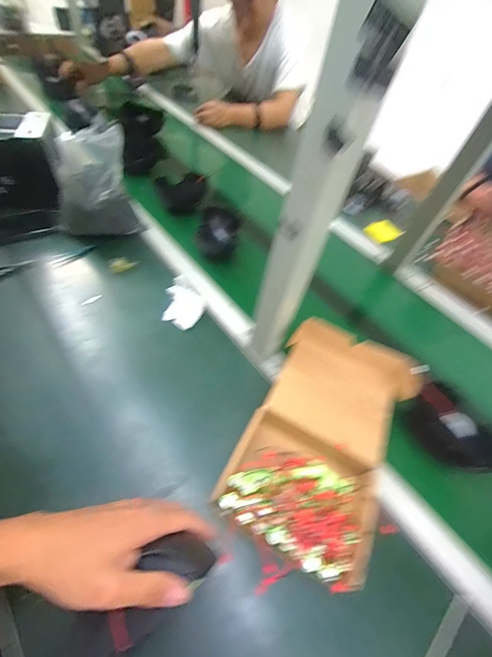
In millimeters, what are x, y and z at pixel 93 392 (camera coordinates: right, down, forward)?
(-229, 96, 432)

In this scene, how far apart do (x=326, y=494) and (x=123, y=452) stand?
0.267m

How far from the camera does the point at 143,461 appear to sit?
1.254ft

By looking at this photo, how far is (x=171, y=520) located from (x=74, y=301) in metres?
0.406

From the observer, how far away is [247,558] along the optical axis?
13.05 inches

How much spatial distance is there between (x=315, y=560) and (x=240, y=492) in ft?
0.327

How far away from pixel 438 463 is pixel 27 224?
0.878m

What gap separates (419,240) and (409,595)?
0.624 meters

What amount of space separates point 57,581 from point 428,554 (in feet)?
1.407

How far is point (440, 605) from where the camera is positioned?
0.338 meters

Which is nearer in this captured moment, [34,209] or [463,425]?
[463,425]

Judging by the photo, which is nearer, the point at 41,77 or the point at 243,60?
the point at 41,77

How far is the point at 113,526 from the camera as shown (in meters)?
0.255

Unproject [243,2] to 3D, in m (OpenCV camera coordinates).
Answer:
(-0.008, -1.101, 0.979)

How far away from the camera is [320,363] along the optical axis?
441 mm

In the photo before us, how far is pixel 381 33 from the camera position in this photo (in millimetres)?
181

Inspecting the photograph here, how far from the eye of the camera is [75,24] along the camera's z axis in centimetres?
145.3

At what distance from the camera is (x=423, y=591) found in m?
0.342

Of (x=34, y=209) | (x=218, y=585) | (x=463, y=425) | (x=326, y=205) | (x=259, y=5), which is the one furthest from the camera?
(x=259, y=5)

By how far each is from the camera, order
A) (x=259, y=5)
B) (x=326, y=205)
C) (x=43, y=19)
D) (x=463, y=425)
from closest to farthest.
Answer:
1. (x=326, y=205)
2. (x=463, y=425)
3. (x=259, y=5)
4. (x=43, y=19)

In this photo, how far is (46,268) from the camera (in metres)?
0.561

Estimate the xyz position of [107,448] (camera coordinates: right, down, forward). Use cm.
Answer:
(-18.8, 16.3, 39.3)

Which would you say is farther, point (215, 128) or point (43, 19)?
point (43, 19)
